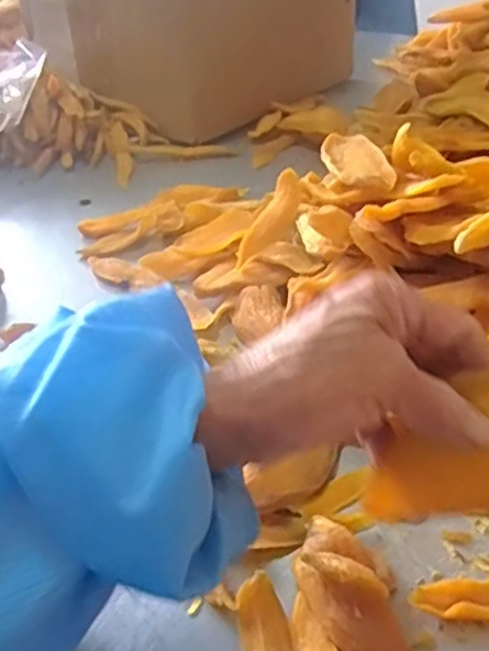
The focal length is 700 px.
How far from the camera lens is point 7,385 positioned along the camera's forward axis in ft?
0.785

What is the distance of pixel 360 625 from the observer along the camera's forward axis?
12.41 inches

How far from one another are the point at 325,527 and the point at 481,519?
3.50 inches

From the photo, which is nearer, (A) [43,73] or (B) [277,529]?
(B) [277,529]

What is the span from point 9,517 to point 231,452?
0.082m

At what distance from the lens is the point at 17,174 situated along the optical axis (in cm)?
81.2

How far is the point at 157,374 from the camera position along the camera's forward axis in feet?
0.781

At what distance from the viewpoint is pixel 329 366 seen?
25.9 cm

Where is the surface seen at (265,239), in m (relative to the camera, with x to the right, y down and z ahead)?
(0.017, -0.069, 0.560)

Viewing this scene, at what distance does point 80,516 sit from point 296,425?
81 mm

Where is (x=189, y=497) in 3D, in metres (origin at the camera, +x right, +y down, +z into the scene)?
(-0.018, 0.057, 0.234)

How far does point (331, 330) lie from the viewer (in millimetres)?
266

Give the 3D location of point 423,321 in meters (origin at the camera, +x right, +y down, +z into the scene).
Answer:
(0.073, -0.002, 0.289)

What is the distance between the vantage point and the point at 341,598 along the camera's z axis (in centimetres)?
32.4

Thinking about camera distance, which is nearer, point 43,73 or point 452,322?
point 452,322

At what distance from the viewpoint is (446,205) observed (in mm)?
490

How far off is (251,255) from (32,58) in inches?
18.81

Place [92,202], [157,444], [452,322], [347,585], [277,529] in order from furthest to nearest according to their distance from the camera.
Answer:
[92,202] → [277,529] → [347,585] → [452,322] → [157,444]

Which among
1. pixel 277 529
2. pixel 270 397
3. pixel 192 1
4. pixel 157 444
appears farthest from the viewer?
pixel 192 1

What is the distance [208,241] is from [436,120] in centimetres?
32.8

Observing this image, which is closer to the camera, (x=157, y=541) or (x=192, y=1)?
(x=157, y=541)

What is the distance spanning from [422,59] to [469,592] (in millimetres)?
949

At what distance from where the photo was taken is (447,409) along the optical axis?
0.279 m
